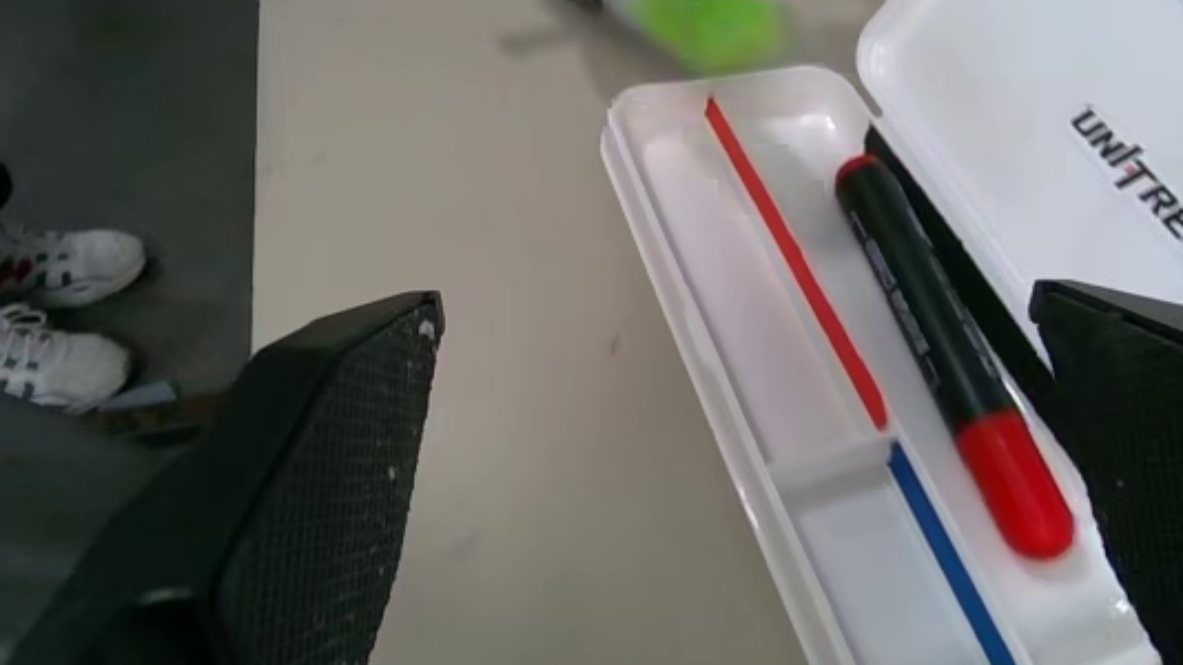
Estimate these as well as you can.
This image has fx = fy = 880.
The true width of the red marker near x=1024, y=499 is 0.02 m.
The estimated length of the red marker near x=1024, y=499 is 0.13 m.
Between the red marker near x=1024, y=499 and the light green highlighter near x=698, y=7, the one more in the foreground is the red marker.
